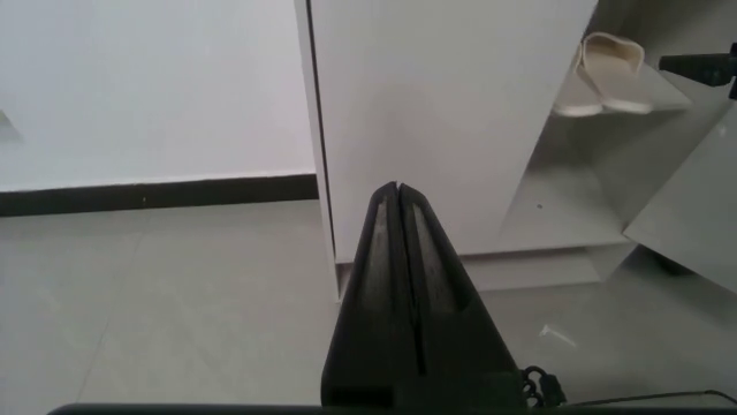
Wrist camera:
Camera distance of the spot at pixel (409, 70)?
The spot at pixel (409, 70) sits about 30.2 centimeters away.
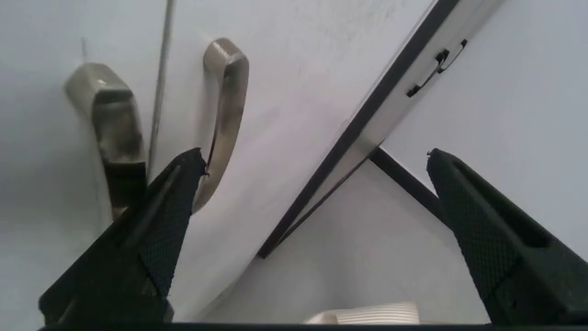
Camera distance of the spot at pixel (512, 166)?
The spot at pixel (512, 166) sits about 96.9 centimeters away.
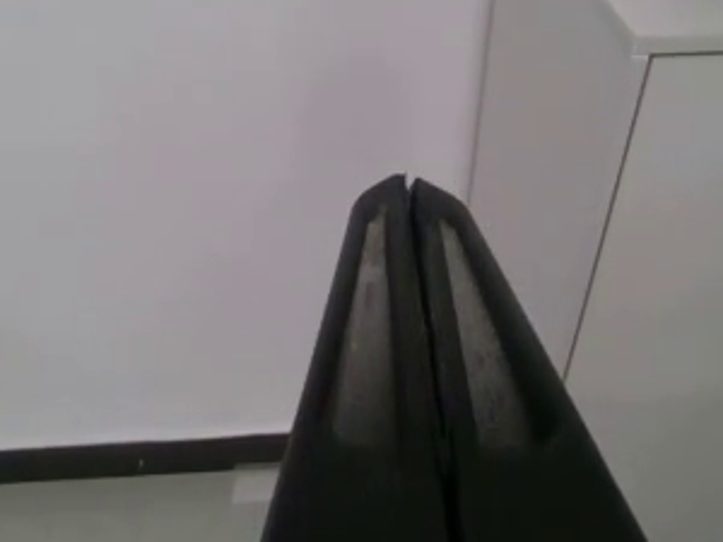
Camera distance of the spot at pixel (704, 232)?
The spot at pixel (704, 232) sits about 40.8 centimeters away.
